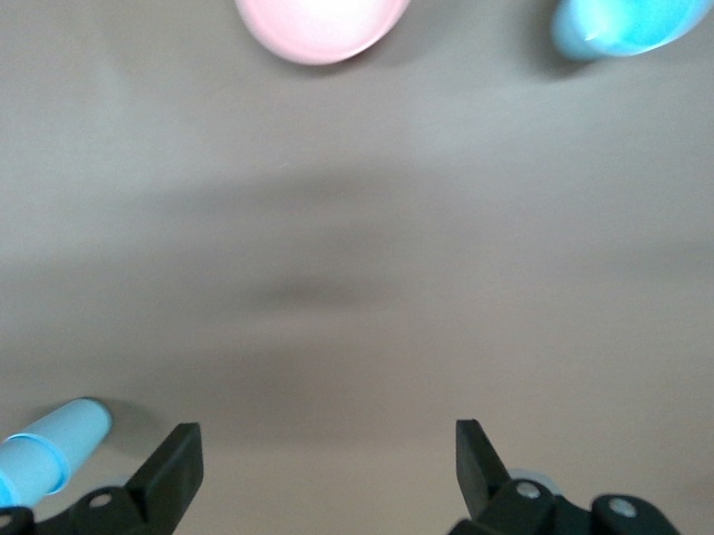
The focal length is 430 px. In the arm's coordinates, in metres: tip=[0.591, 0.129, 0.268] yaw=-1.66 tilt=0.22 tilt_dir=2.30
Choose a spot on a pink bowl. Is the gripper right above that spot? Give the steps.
Pink bowl: at (310, 32)
Going straight down, the gripper lands at: (388, 253)
Offset right in the image ~ -0.064 m
Offset up in the image ~ 0.194 m
Image right, in the arm's axes = (cos(yaw), sin(yaw)) = (cos(-1.66), sin(-1.66)) = (-0.089, -0.996)
Image up, in the arm's axes = (-sin(yaw), cos(yaw)) = (0.996, -0.089)
Move = offset right * image right + offset up * image up = -0.064 * (-0.089, -0.996) + 0.194 * (0.996, -0.089) = (0.199, 0.046) m
Goal = tip + move = (0.591, 0.129) + (0.199, 0.046) = (0.790, 0.175) m
Distance to move = sqrt(0.199**2 + 0.046**2) = 0.204 m
Lined up (within 0.02 m)? 0.204 >= 0.02, so no
